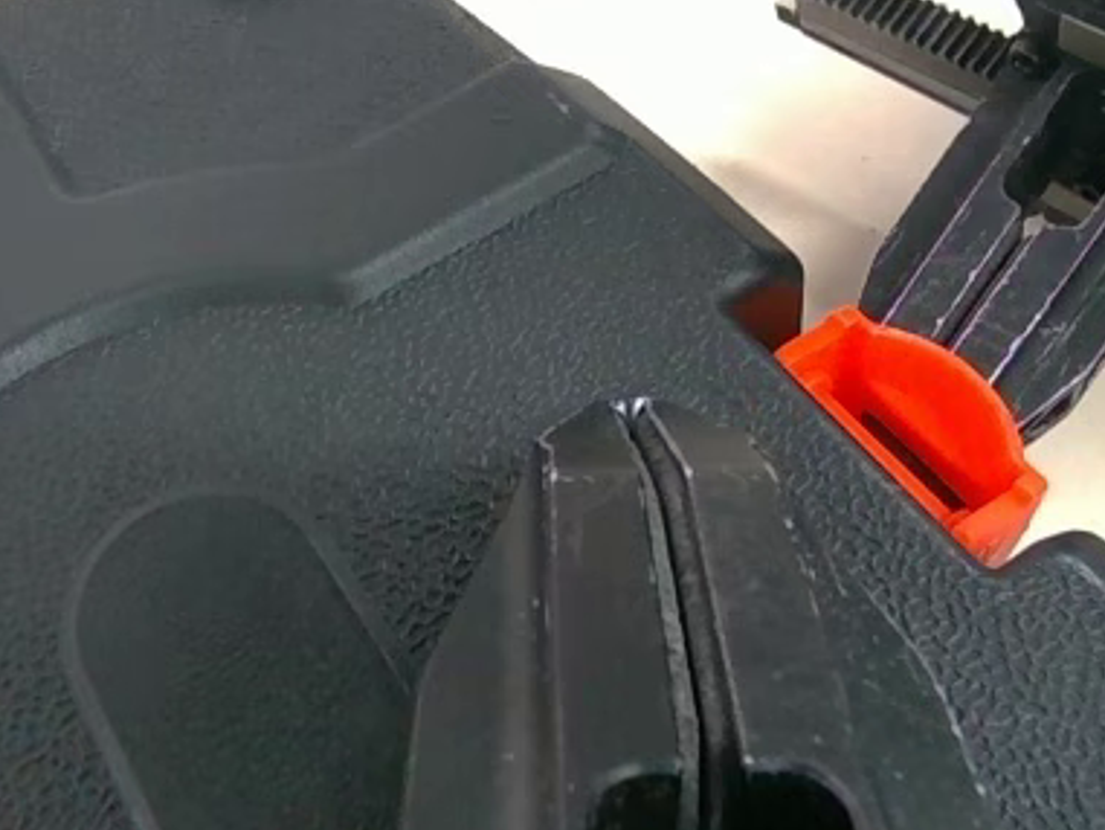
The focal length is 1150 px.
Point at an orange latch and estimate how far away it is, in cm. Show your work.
Pixel: (915, 433)
Opposite edges: (828, 317), (1031, 521)
Apparent size = √((1031 − 828)² + (521 − 317)²) = 288 px
Physical size ≈ 2.7 cm
Distance = focal length × physical size ÷ apparent size = 1150 × 2.7 ÷ 288 = 10.8 cm
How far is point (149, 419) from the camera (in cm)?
11.3
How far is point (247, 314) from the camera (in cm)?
12.0
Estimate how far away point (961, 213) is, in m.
0.137
